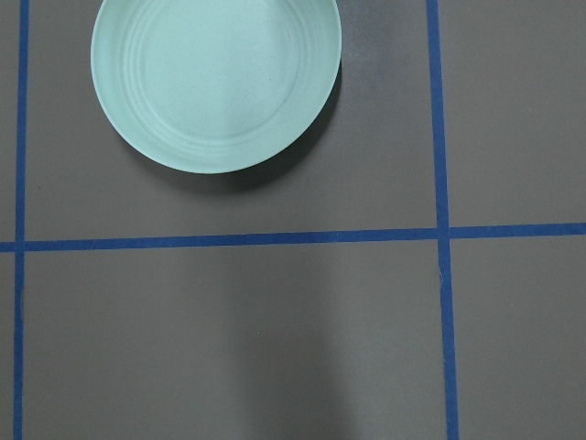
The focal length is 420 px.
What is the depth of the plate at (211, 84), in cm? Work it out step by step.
True size ≈ 21.6 cm
Edge pixels: (94, 86), (332, 86)
Size in pixels = 332 − 94 = 238 px
Distance = focal length × true size ÷ size in pixels = 420 × 21.6 ÷ 238 = 38.1 cm
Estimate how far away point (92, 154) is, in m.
0.415
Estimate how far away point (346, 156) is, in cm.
38.7
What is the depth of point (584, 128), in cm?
36.6
